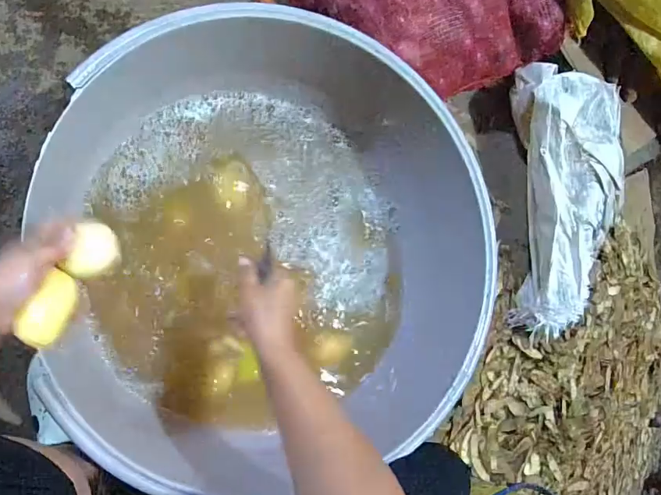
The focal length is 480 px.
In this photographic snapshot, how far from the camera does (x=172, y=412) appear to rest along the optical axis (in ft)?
1.805

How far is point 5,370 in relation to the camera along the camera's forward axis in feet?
1.709

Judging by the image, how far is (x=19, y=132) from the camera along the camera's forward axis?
568 mm

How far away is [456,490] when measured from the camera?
1.792 feet

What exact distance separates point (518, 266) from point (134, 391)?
696 mm

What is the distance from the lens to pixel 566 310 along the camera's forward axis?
29.93 inches

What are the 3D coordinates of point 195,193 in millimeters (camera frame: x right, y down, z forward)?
(-174, -70, 603)

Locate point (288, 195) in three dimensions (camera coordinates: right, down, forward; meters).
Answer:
(-0.057, -0.070, 0.656)

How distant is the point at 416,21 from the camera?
69.0 cm

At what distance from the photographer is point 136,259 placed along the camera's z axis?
0.564m

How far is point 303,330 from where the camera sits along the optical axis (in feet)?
2.096

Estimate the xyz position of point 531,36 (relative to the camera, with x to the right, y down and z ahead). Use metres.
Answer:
(0.421, -0.382, 0.806)

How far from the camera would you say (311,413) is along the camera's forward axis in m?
0.413

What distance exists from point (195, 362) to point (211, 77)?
1.314ft
